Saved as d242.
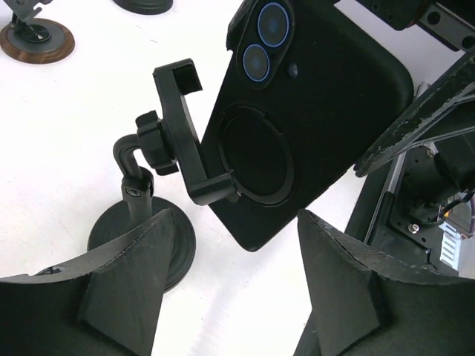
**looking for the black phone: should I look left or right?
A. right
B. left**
A. right

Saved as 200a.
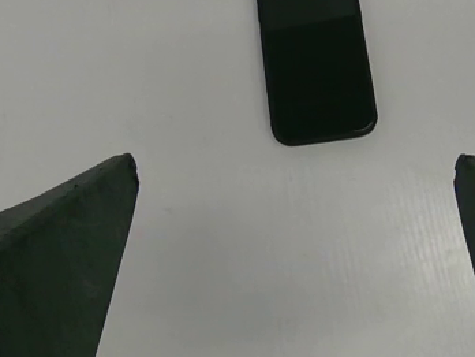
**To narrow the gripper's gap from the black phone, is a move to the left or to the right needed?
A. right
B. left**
A. right

